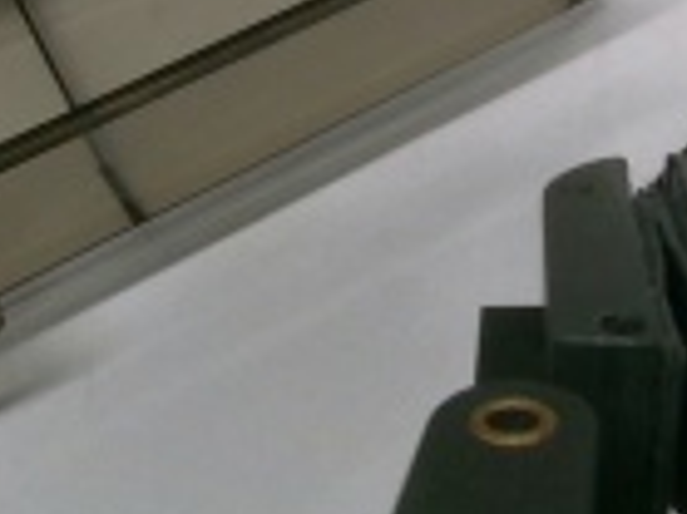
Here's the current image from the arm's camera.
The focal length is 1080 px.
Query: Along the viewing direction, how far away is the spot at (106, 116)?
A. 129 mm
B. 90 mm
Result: A.
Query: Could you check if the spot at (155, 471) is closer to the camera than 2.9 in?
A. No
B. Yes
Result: A.
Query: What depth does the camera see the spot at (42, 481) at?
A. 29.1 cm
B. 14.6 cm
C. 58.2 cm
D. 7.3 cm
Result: B.
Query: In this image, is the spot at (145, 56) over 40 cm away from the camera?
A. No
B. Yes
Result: A.
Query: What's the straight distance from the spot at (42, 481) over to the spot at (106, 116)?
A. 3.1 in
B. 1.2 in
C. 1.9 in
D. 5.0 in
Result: C.
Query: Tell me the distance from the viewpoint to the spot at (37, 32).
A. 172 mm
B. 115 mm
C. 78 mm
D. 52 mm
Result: A.
